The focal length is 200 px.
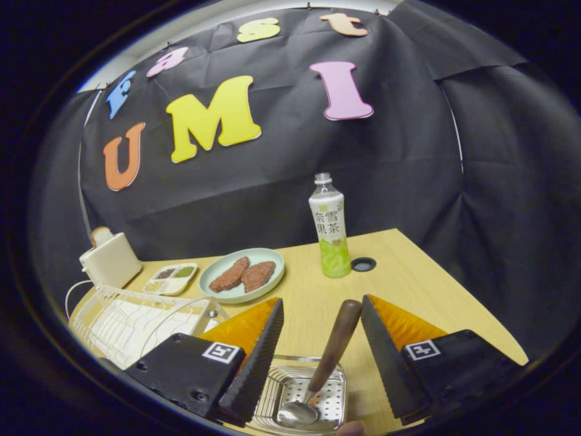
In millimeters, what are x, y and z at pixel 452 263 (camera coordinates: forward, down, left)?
(610, 232, -701)

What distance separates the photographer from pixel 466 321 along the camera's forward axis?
130 mm

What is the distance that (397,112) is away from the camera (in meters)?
0.499

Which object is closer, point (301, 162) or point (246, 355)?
point (246, 355)

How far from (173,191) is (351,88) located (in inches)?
28.82

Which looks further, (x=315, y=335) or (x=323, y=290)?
(x=323, y=290)

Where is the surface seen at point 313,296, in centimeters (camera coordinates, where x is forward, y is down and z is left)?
(28.8, 14.4, -3.3)

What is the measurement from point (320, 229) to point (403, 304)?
0.193m

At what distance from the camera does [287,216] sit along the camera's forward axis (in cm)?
62.4

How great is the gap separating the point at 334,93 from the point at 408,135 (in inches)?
11.90

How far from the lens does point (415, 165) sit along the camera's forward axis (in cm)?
54.6

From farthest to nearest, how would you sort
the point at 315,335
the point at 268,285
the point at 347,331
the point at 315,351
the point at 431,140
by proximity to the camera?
the point at 431,140 → the point at 268,285 → the point at 315,335 → the point at 315,351 → the point at 347,331

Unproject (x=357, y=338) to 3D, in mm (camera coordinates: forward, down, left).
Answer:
(187, 174, -77)

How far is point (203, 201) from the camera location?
0.614 m

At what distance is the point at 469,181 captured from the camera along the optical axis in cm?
45.6

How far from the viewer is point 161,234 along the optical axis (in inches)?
25.57

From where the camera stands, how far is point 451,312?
6.24 inches

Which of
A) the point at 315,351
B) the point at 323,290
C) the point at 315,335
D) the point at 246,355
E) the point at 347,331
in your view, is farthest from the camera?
the point at 323,290

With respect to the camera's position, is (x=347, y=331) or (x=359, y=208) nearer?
(x=347, y=331)

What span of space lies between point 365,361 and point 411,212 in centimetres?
60.7

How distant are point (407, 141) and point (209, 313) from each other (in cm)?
73.4

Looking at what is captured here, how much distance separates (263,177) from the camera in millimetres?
592

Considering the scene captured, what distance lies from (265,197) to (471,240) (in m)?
0.772
